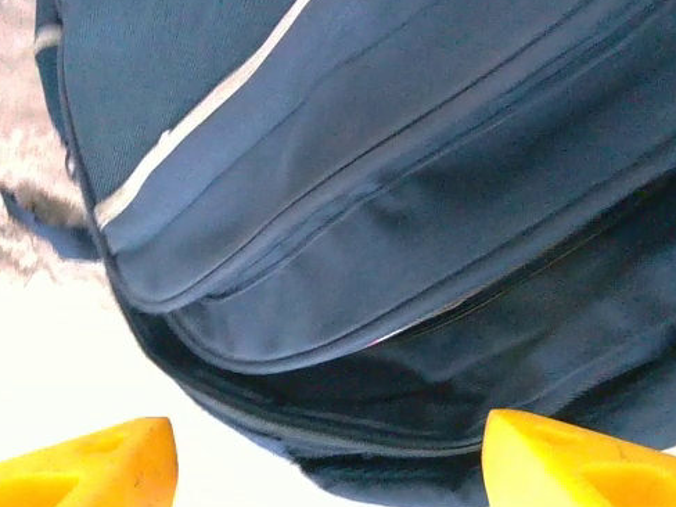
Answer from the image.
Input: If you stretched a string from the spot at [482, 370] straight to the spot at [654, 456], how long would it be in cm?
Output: 10.7 cm.
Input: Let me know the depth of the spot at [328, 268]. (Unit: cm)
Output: 16.4 cm.
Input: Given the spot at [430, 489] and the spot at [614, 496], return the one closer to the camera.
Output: The spot at [614, 496].
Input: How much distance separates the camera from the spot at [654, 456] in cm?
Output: 7.5 cm.
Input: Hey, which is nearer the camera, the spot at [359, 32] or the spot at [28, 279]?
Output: The spot at [359, 32].
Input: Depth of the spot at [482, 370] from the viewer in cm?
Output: 18.1 cm.
